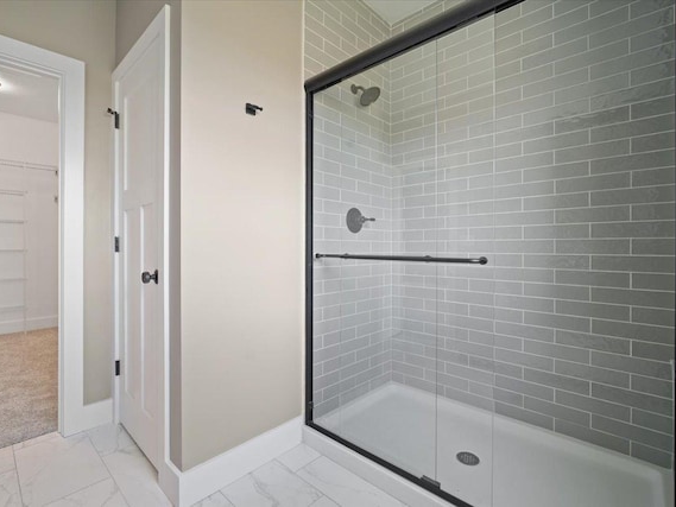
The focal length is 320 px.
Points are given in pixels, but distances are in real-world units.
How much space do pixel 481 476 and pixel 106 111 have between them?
9.51ft

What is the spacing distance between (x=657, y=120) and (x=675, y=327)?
0.93 m

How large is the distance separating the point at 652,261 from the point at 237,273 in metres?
1.82

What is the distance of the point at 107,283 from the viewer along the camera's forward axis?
2.05 m

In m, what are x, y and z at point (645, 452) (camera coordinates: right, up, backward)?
(1.32, -0.86, -1.40)

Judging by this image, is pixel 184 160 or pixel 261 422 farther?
pixel 261 422

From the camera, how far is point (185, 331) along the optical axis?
53.9 inches

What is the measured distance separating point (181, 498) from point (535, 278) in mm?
2028

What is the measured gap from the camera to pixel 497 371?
1.96 m

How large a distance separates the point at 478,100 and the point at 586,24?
0.59 meters

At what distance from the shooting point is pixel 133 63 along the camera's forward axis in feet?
5.87

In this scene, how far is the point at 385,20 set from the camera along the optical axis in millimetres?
2597

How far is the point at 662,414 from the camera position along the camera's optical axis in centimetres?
126

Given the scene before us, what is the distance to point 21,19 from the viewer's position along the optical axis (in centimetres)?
174

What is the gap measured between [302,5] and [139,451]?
266 cm

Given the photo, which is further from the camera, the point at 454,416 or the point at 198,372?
the point at 454,416

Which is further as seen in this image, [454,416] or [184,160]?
[454,416]

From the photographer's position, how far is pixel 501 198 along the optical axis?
192 cm

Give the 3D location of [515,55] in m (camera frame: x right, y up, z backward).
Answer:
(1.03, 1.15, -1.90)

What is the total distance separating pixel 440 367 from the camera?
6.39 ft

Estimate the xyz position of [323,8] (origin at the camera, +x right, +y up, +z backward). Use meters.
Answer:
(-0.09, 1.53, -2.03)
